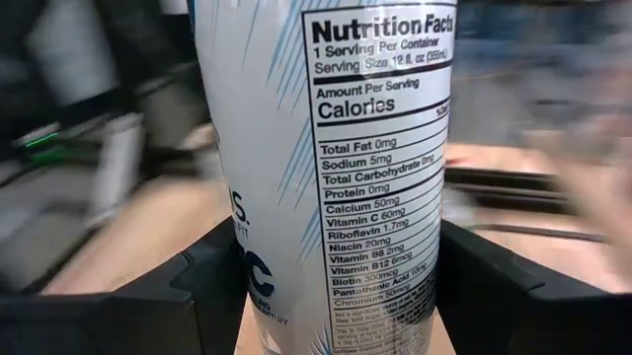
Quick one: depth of the black nutrition panel at pixel (326, 169)?
2.4 inches
Depth reading at the spot at (208, 330)?
2.7 inches
Does the camera see the spot at (449, 163) at a greater distance than the spot at (249, 73)? Reply YES or NO.
YES
please estimate depth for the spot at (187, 120)
22.7 inches
please estimate depth for the spot at (302, 312)
2.8 inches
Distance of the spot at (498, 326) from the lens?
2.7 inches
Is distance camera to the spot at (21, 144) smaller than 7 inches? Reply YES or NO.
NO
How far would I have to move to get from the spot at (449, 163) to the black nutrition panel at pixel (326, 169) in a straight line?
21.7 inches
